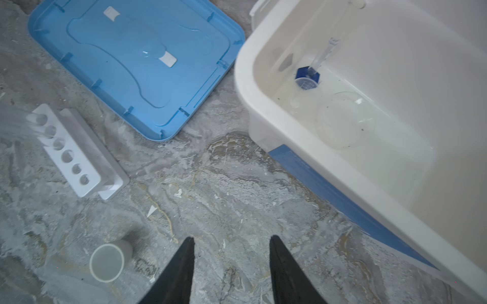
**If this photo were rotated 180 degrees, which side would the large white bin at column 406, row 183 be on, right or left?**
left

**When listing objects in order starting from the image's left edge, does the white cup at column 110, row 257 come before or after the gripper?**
before

